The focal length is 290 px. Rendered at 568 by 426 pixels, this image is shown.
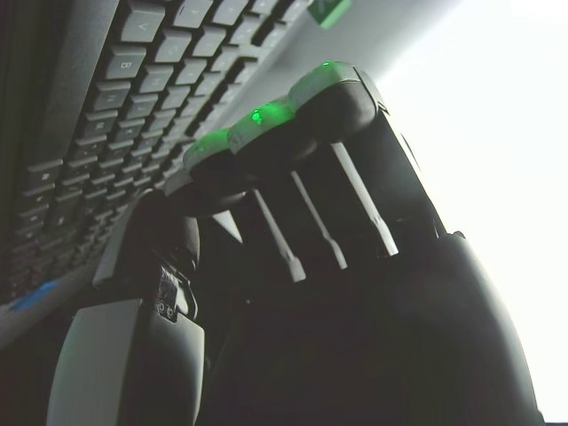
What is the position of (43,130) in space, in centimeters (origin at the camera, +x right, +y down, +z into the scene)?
(-10.6, -3.9, 11.7)

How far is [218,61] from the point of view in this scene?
15.6cm

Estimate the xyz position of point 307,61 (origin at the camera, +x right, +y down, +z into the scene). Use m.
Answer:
(0.004, -0.197, 0.349)

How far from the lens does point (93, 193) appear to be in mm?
196

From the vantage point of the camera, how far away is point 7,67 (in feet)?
0.299

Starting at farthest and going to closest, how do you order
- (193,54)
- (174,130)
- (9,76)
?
1. (174,130)
2. (193,54)
3. (9,76)

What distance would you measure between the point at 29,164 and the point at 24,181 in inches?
0.55

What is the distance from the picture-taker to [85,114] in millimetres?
127

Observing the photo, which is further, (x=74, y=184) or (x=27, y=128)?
(x=74, y=184)

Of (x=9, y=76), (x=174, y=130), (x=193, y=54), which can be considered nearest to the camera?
(x=9, y=76)

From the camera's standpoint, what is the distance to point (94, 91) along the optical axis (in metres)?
0.118

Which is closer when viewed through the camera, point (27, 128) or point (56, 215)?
point (27, 128)

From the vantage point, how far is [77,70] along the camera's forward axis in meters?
0.104

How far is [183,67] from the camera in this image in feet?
0.463

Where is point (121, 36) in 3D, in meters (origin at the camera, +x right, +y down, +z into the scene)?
(-0.065, -0.068, 0.103)

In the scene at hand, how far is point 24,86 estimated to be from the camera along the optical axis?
101 millimetres

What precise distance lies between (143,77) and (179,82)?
2.3cm

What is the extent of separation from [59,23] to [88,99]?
0.040 metres

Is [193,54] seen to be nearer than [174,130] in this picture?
Yes

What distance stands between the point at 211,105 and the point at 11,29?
4.74 inches

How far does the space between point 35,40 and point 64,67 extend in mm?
10

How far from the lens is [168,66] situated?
0.442 feet

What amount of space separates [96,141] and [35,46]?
62mm
